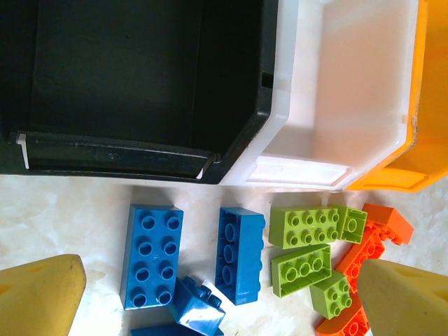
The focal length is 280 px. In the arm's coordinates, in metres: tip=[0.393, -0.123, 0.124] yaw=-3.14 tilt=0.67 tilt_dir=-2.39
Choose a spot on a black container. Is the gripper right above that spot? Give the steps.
Black container: at (142, 89)
Spot straight below the gripper: (150, 223)
Gap right in the image: about -0.001 m
Gap up in the image: about 0.086 m
Image right, in the arm's axes = (cos(yaw), sin(yaw)) = (cos(-3.14), sin(-3.14)) = (-1.000, -0.002)
Image up, in the arm's axes = (-sin(yaw), cos(yaw)) = (0.002, -1.000)
Move = gap right * image right + gap up * image up = -0.001 * (-1.000, -0.002) + 0.086 * (0.002, -1.000) = (0.001, -0.086) m
Target = tip + move = (0.393, -0.123) + (0.001, -0.086) = (0.394, -0.209) m
Distance to move = sqrt(0.001^2 + (-0.086)^2) = 0.086 m
Lined up (within 0.02 m)? 0.086 >= 0.02, so no
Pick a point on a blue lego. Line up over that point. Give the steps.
Blue lego: at (155, 227)
Spot straight below the gripper: (150, 223)
Gap right in the image: about 0.004 m
Gap up in the image: about -0.004 m
Image right, in the arm's axes = (cos(yaw), sin(yaw)) = (cos(-3.14), sin(-3.14)) = (-1.000, -0.002)
Image up, in the arm's axes = (-sin(yaw), cos(yaw)) = (0.002, -1.000)
Move = gap right * image right + gap up * image up = 0.004 * (-1.000, -0.002) + (-0.004) * (0.002, -1.000) = (-0.004, 0.004) m
Target = tip + move = (0.393, -0.123) + (-0.004, 0.004) = (0.389, -0.119) m
Distance to move = sqrt((-0.004)^2 + 0.004^2) = 0.006 m
Lined up to begin with (within 0.02 m)? 0.006 < 0.02, so yes
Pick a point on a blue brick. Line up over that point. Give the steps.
Blue brick: at (241, 225)
Spot straight below the gripper: (150, 223)
Gap right in the image: about 0.061 m
Gap up in the image: about -0.006 m
Image right, in the arm's axes = (cos(yaw), sin(yaw)) = (cos(-3.14), sin(-3.14)) = (-1.000, -0.002)
Image up, in the arm's axes = (-sin(yaw), cos(yaw)) = (0.002, -1.000)
Move = gap right * image right + gap up * image up = 0.061 * (-1.000, -0.002) + (-0.006) * (0.002, -1.000) = (-0.061, 0.006) m
Target = tip + move = (0.393, -0.123) + (-0.061, 0.006) = (0.332, -0.117) m
Distance to move = sqrt((-0.061)^2 + 0.006^2) = 0.061 m
Lined up to begin with (within 0.02 m)? 0.061 >= 0.02, so no
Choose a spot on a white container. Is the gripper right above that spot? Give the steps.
White container: at (341, 99)
Spot straight below the gripper: (150, 223)
Gap right in the image: about 0.152 m
Gap up in the image: about 0.091 m
Image right, in the arm's axes = (cos(yaw), sin(yaw)) = (cos(-3.14), sin(-3.14)) = (-1.000, -0.002)
Image up, in the arm's axes = (-sin(yaw), cos(yaw)) = (0.002, -1.000)
Move = gap right * image right + gap up * image up = 0.152 * (-1.000, -0.002) + 0.091 * (0.002, -1.000) = (-0.152, -0.091) m
Target = tip + move = (0.393, -0.123) + (-0.152, -0.091) = (0.241, -0.214) m
Distance to move = sqrt((-0.152)^2 + (-0.091)^2) = 0.177 m
Lined up (within 0.02 m)? 0.177 >= 0.02, so no
